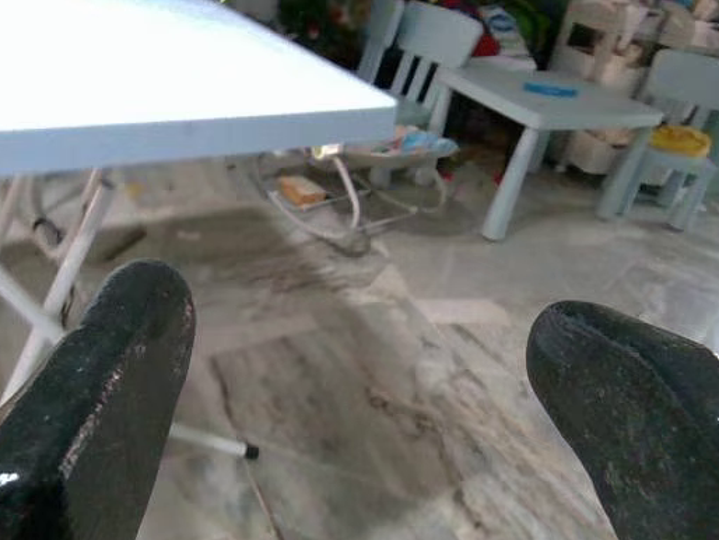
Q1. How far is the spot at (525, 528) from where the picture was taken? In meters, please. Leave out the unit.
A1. 1.047

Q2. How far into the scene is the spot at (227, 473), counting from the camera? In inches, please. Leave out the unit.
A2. 39.8

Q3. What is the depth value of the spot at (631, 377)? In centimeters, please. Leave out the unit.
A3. 7.7

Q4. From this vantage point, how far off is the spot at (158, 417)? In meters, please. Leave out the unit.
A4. 0.083

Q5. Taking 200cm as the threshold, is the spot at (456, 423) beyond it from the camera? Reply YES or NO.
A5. NO

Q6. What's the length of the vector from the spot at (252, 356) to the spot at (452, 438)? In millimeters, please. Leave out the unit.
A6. 470

